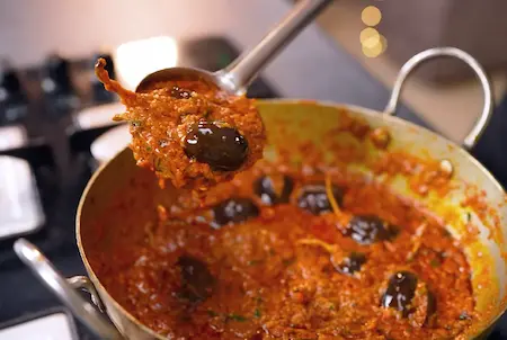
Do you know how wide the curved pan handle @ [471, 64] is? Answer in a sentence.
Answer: It's about 0.070 meters across.
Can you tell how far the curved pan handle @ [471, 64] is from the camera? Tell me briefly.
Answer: 0.684 meters or so.
